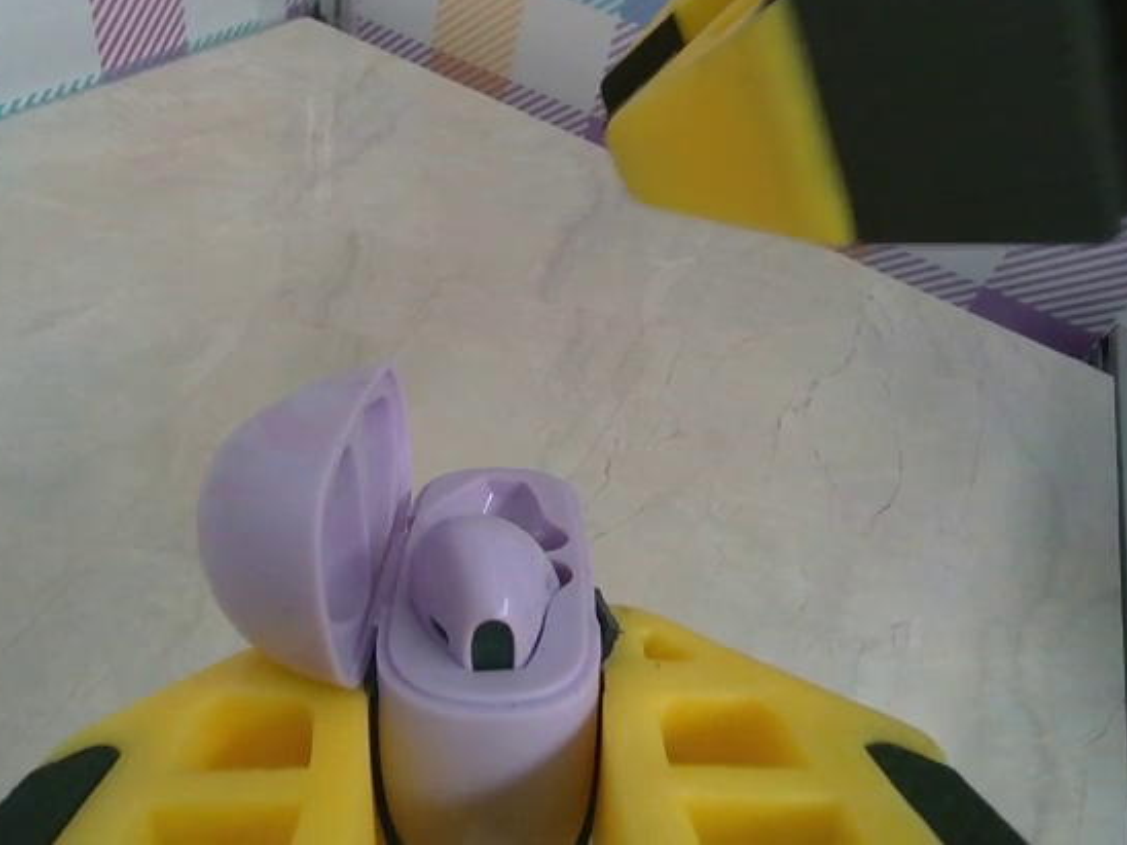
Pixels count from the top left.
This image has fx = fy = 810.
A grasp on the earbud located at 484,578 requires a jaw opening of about 0.5 inches.
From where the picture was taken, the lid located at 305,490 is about 2.6 inches away.
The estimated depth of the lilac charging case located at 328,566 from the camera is 2.6 inches.
